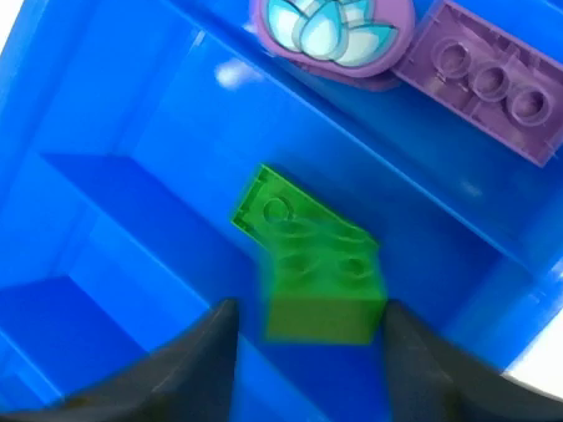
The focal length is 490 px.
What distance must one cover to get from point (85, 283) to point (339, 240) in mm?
190

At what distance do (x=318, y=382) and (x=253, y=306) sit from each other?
4.1cm

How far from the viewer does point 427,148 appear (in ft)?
0.658

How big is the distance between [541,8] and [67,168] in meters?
0.202

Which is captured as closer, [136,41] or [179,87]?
[136,41]

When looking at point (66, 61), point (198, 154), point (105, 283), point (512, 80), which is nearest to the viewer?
point (512, 80)

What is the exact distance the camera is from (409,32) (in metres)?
0.173

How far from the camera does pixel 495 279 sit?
0.182m

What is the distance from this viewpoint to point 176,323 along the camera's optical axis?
0.259 meters

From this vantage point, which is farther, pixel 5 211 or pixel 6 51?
pixel 5 211

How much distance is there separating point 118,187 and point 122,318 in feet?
0.276

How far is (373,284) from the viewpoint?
0.133 metres

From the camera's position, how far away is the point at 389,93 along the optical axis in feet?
0.677

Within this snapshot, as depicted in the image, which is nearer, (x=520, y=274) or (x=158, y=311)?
(x=520, y=274)

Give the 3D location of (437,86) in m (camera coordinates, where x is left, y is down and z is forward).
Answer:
(-0.058, -0.046, 0.180)

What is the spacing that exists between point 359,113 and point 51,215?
156 mm

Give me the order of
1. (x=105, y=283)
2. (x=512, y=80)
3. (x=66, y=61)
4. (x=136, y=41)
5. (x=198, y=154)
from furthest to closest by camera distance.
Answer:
1. (x=105, y=283)
2. (x=198, y=154)
3. (x=136, y=41)
4. (x=66, y=61)
5. (x=512, y=80)

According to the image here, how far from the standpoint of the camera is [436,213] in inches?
7.91

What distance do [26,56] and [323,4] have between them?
0.109 m

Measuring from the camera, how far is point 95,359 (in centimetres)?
24.6

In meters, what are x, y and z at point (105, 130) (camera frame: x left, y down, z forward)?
(0.082, -0.038, 0.239)

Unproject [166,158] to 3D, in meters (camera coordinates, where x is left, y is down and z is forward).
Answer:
(0.058, -0.026, 0.254)

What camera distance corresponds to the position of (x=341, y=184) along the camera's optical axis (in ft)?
0.712
